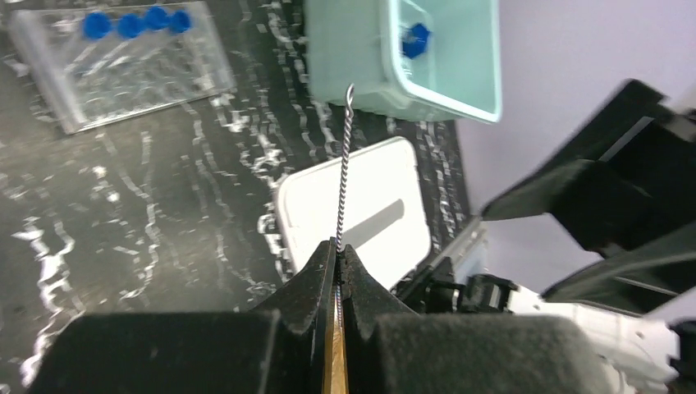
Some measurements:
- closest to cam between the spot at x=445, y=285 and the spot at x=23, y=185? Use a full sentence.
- In the comparison between the spot at x=445, y=285 and the spot at x=23, y=185, the closer to the camera is the spot at x=23, y=185.
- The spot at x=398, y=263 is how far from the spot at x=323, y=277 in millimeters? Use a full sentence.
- The actual distance between the spot at x=323, y=277 and the spot at x=398, y=263 is close to 473mm.
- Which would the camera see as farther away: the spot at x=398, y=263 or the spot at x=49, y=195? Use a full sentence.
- Between the spot at x=398, y=263 and the spot at x=49, y=195, the more distant from the lens is the spot at x=398, y=263.
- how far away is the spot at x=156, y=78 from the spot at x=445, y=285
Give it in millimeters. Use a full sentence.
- The distance from the spot at x=445, y=285 to the spot at x=156, y=78 is 527mm.
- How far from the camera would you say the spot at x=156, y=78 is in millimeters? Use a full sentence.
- Measured from the camera, the spot at x=156, y=78 is 300mm away.
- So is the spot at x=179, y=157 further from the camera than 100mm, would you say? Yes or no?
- Yes.
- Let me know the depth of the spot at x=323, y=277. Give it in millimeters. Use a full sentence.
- The z-distance from the camera to the spot at x=323, y=277 is 98mm.
